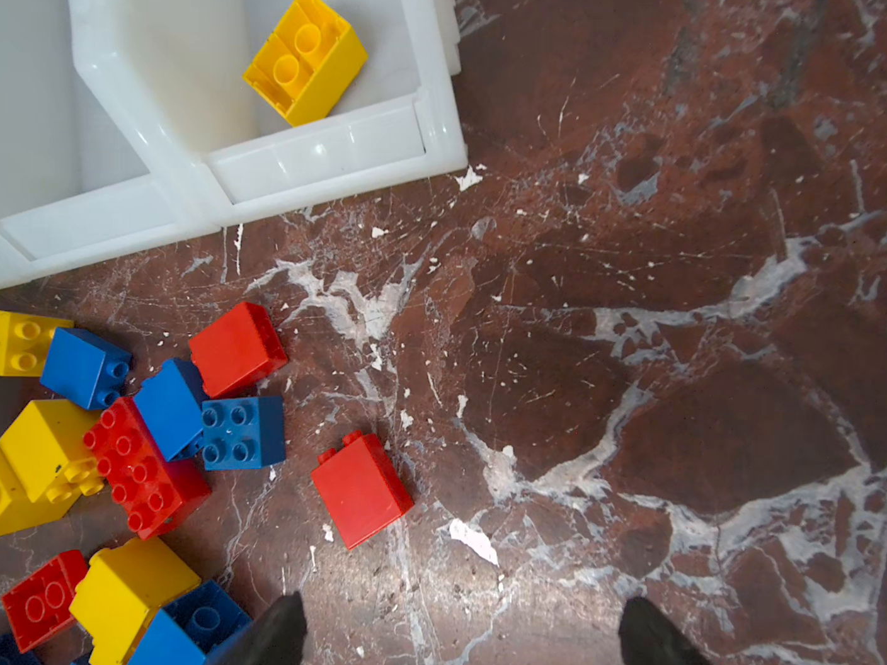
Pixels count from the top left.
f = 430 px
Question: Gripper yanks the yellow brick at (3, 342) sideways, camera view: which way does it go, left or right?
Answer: right

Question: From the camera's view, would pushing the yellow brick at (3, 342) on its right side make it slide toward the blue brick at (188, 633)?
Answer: no

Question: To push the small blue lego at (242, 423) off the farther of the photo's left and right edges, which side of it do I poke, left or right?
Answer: left

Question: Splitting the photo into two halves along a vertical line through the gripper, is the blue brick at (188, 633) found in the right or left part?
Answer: left

